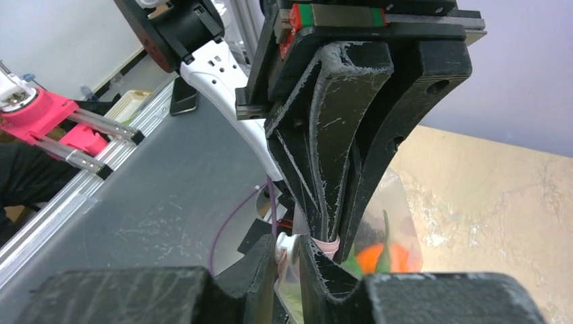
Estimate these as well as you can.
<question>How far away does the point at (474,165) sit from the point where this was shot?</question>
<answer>About 52.1 cm.</answer>
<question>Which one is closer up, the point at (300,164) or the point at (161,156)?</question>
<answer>The point at (300,164).</answer>
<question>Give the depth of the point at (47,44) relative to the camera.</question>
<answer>About 208.2 cm.</answer>
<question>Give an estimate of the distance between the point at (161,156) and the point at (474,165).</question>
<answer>About 64.5 cm.</answer>
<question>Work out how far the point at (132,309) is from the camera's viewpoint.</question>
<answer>About 3.1 cm.</answer>
